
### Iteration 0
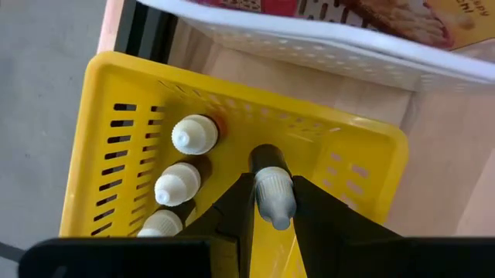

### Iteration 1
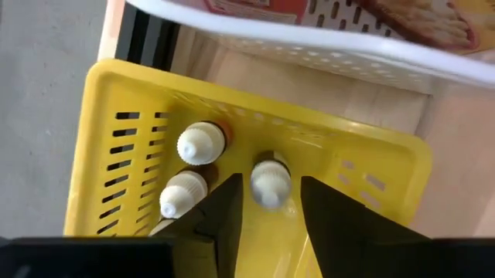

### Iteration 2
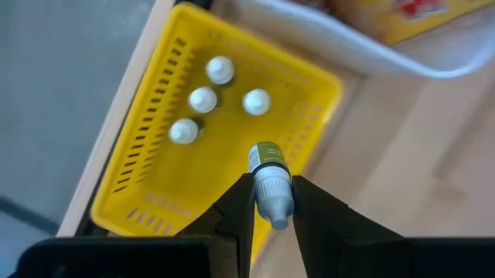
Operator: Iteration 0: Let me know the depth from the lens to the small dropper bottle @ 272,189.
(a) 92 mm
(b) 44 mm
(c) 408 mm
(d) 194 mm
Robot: a
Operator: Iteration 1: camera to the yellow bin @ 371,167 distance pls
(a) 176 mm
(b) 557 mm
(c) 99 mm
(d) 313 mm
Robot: c

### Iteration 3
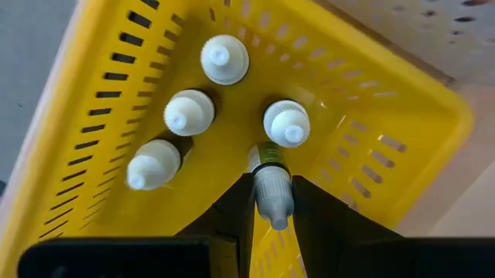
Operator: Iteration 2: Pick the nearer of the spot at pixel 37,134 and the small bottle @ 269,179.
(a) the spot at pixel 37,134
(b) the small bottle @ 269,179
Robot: b

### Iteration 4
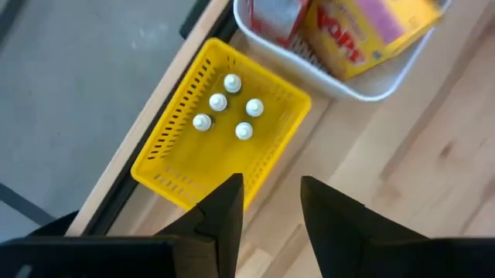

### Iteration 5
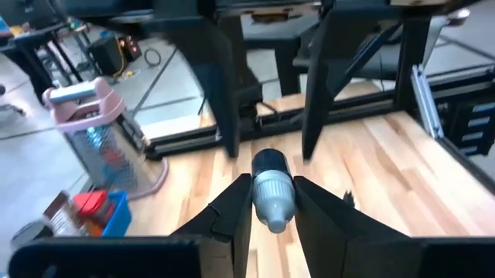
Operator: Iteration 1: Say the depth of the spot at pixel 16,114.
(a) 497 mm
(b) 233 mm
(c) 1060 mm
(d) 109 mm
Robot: c
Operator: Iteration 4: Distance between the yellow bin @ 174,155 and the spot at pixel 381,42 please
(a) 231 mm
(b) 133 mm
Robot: a
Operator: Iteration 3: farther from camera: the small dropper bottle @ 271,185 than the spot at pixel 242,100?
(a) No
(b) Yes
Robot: a
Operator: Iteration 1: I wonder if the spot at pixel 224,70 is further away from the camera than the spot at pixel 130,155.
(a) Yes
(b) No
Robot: a
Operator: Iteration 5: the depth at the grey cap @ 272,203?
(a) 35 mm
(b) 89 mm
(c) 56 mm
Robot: b
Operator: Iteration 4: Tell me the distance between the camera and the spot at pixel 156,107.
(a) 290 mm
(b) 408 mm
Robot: a
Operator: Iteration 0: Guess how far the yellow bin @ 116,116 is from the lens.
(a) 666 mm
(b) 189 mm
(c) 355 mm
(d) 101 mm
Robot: d
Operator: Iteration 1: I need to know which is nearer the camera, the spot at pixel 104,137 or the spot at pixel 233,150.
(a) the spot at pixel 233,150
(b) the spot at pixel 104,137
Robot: b
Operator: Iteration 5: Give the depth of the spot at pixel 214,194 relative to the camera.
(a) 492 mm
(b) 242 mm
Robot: a
